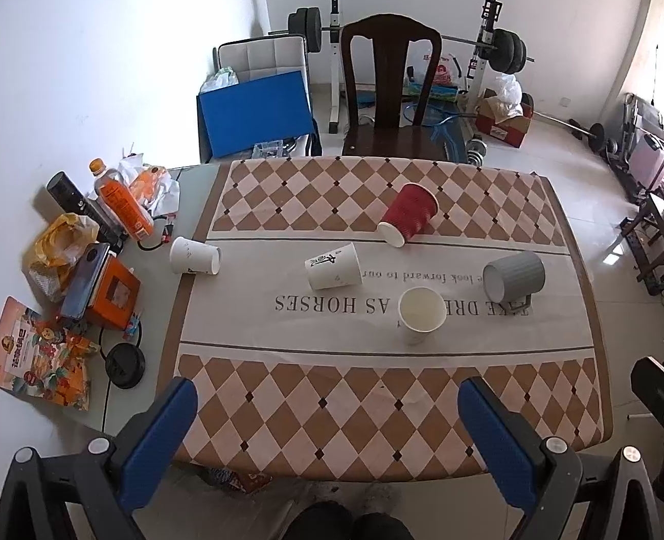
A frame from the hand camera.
### is the white printed cup at (333, 272) more distant from the lens than the dark wooden chair at (391, 88)
Return a boolean.
False

### is the white paper cup at (420, 312) more distant from the lens than the red ribbed cup at (409, 214)
Return a boolean.
False

### is pixel (158, 221) more distant from the lens than pixel (450, 373)
Return a boolean.
True

### is the table at (376, 400) more distant from the lens than the small white cup at (195, 255)
Return a boolean.
False

